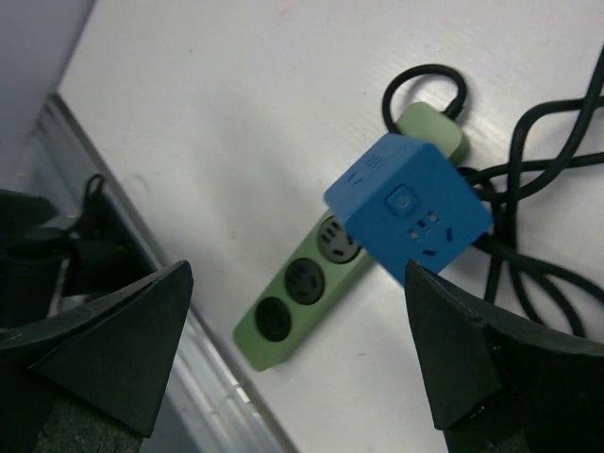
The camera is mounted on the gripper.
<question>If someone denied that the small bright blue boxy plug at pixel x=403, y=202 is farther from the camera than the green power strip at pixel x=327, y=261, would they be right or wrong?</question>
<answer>Right.</answer>
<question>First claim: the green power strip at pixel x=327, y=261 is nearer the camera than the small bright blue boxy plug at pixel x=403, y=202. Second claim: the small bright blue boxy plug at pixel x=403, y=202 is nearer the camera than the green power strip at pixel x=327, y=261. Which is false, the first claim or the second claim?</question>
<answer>The first claim.</answer>
